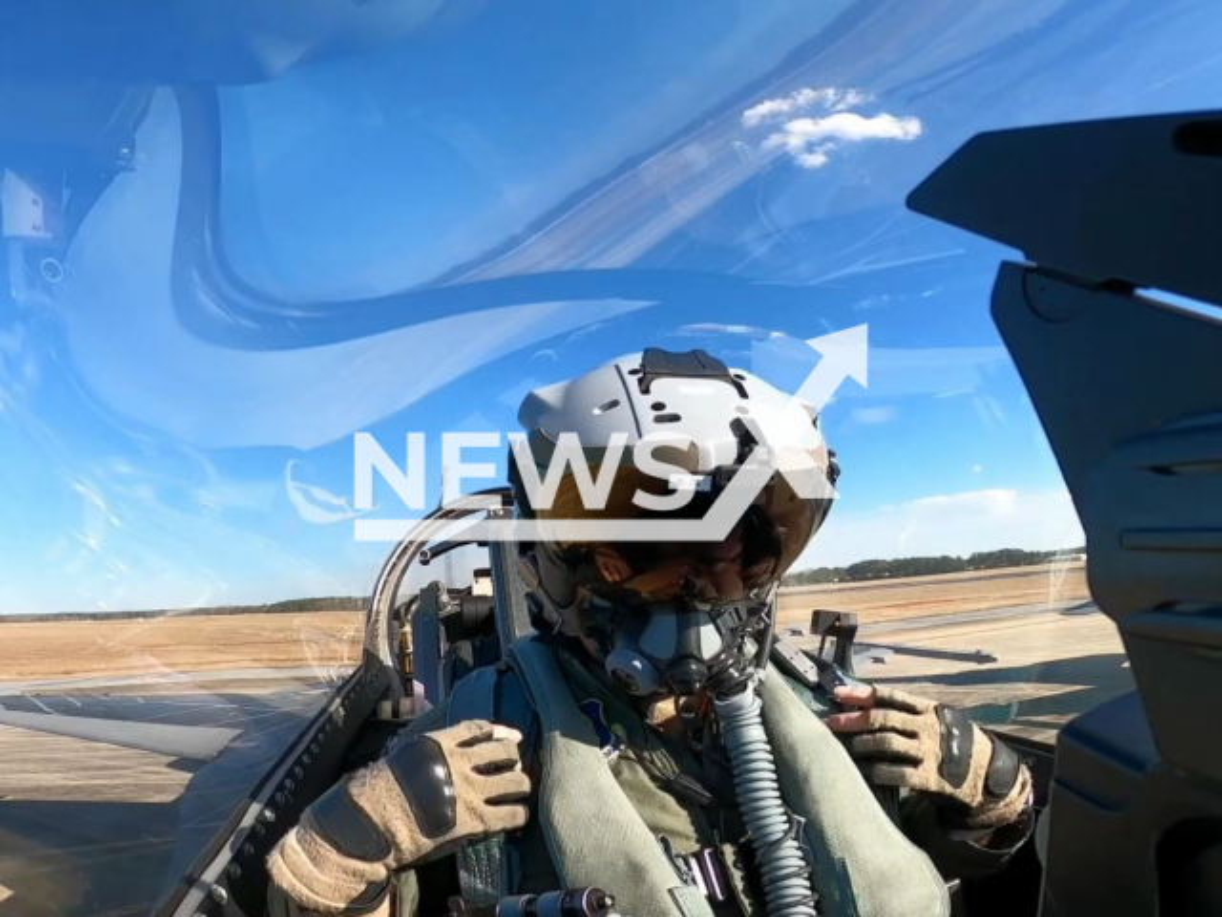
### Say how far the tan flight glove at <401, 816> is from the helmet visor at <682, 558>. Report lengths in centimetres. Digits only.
32.3

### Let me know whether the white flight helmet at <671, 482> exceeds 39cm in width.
No

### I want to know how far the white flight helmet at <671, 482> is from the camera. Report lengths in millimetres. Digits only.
923

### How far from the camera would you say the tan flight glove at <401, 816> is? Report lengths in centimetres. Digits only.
80.5

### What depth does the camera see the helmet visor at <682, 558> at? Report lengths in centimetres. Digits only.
94.5

